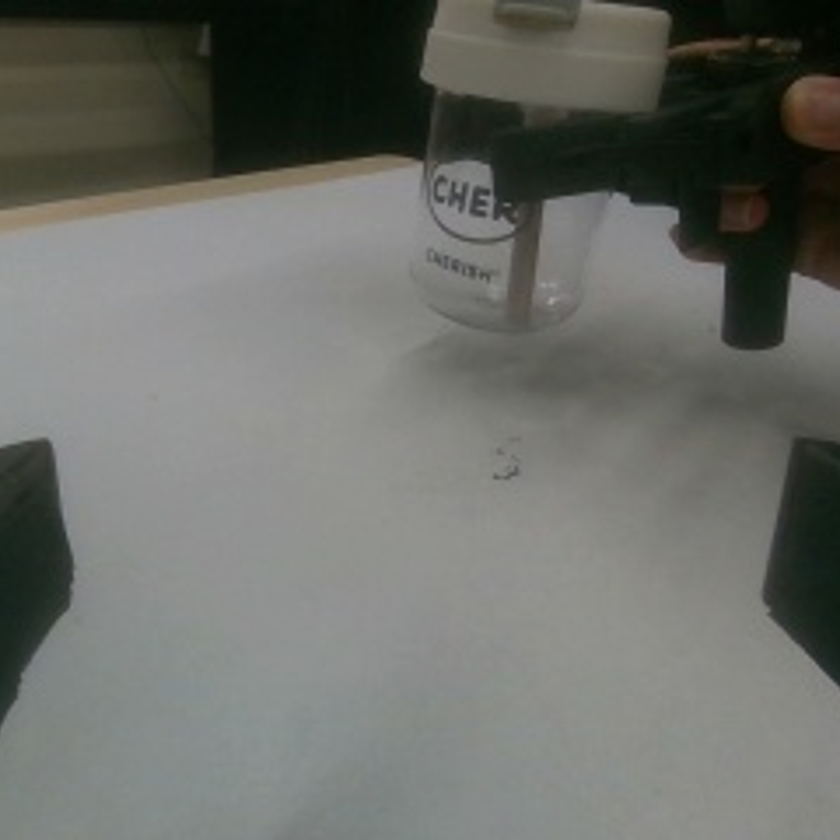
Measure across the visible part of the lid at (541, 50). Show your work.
Real span: about 7.5 cm
Opposite edges: (428, 38), (662, 64)
Span in pixels = sqrt((662 - 428)^2 + (64 - 38)^2) = 235 px
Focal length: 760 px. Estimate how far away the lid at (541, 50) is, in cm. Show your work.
Distance from the camera = focal length * real span / span in pixels = 760 * 7.5 / 235 = 24.3 cm
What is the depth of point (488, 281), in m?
0.28
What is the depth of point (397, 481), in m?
0.26
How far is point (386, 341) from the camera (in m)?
0.35
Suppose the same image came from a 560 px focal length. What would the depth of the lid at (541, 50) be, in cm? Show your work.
Distance from the camera = focal length * real span / span in pixels = 560 * 7.5 / 235 = 17.9 cm
